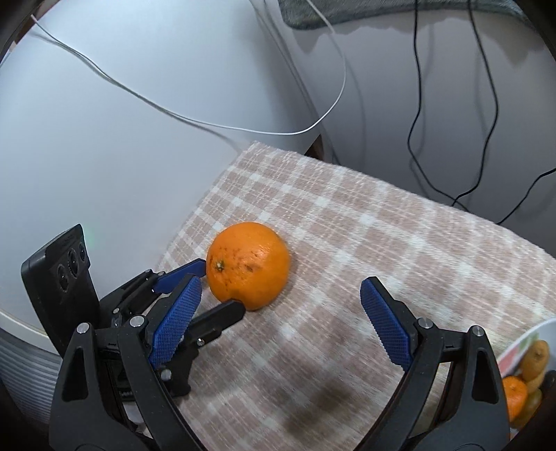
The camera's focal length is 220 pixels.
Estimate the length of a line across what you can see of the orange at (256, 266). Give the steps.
Physical span ≈ 6.3 cm
Edges: (207, 252), (287, 276)
Span in pixels = √((287 − 207)² + (276 − 252)²) = 84 px
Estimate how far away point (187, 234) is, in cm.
25.9
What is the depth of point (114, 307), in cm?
11.7
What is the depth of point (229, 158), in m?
0.312
